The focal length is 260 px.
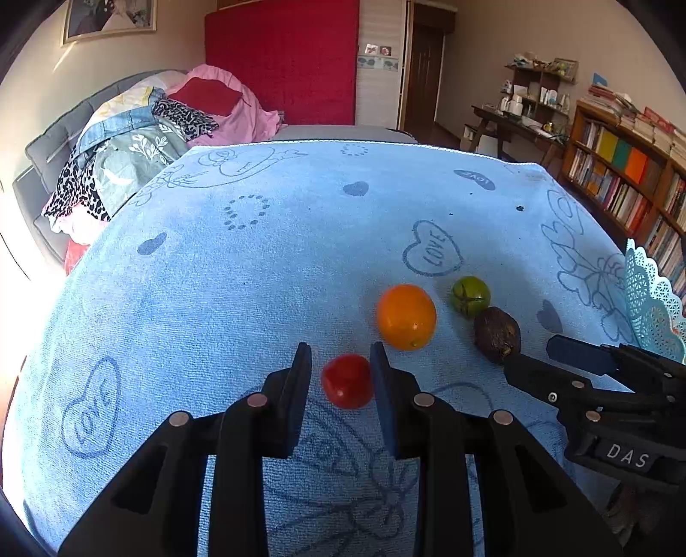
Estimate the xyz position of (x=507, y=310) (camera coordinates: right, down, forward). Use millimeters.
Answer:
(133, 22, 180)

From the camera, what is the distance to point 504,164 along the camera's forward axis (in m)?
0.448

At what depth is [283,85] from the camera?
223.7cm

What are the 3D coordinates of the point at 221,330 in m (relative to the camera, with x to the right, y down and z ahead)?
(-0.076, 0.030, 0.156)

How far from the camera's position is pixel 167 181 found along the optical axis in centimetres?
31.3

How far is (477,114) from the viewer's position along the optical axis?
6.242 feet

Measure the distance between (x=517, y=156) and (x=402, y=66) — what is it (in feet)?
5.707

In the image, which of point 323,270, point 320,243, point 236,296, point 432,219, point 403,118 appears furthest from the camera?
point 403,118

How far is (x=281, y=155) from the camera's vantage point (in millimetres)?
367

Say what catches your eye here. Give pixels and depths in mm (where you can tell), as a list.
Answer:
- basket [651, 308]
- red tomato [347, 381]: 120 mm

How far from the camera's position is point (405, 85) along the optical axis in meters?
2.512

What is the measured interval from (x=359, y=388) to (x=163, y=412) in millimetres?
113

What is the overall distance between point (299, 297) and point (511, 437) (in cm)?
15.2

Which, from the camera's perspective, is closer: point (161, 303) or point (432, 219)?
point (161, 303)

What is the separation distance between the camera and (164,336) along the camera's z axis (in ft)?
0.482

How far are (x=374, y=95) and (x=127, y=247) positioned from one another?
3295 millimetres

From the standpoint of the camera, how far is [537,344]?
0.157 metres

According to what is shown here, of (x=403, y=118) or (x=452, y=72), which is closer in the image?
(x=403, y=118)
